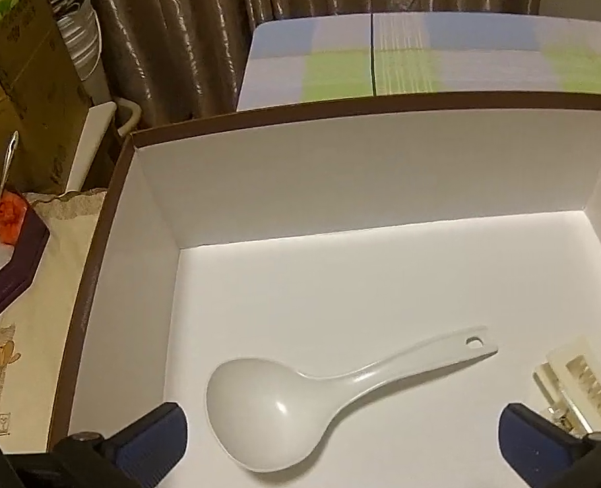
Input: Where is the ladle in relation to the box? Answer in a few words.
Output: Inside the box
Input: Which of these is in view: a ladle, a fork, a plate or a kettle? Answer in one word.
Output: Ladle
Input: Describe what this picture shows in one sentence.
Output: A white ladle lies in a white-lined box with a brown rim, with a gripper's dark blue fingers at the bottom edge and a checked cloth surface behind.
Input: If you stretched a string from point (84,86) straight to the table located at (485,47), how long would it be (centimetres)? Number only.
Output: 102.5
